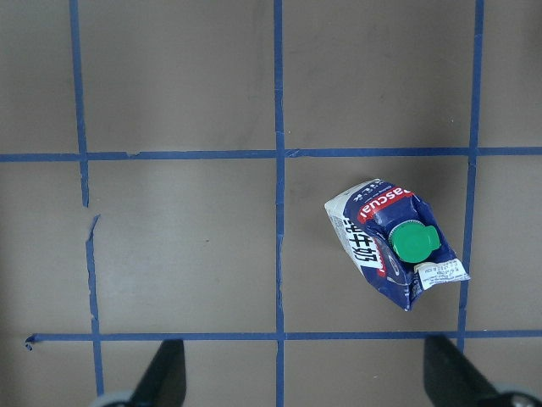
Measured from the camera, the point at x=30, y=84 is 47 cm away.
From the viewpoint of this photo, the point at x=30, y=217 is 50 cm away.
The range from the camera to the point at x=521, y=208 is 49 cm.
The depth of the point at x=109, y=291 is 51 cm.
